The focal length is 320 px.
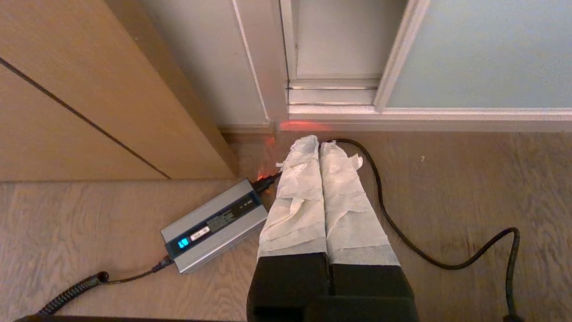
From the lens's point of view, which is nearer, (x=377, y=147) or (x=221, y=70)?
(x=221, y=70)

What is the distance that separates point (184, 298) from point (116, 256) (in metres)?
0.192

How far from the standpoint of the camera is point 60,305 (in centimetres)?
67.6

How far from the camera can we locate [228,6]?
0.420m

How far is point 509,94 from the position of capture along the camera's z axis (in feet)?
2.158

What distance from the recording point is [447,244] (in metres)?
0.679

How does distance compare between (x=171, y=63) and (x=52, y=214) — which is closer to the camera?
(x=171, y=63)

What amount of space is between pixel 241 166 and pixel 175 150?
0.711ft

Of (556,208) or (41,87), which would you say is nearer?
(41,87)

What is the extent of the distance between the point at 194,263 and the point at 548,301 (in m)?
0.714

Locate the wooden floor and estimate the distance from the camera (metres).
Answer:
[460,187], 0.720 metres

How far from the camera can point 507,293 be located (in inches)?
24.98

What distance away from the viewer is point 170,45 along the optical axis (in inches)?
19.06

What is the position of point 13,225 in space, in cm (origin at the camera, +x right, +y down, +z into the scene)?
(-66.3, 15.8, 76.7)

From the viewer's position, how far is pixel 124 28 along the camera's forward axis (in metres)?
0.300

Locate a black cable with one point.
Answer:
(411, 245)

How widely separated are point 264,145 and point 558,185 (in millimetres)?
674

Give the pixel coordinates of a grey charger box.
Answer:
(214, 224)

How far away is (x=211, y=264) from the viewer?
69.7 centimetres

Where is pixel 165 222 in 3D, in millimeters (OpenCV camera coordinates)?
(-281, 143, 738)
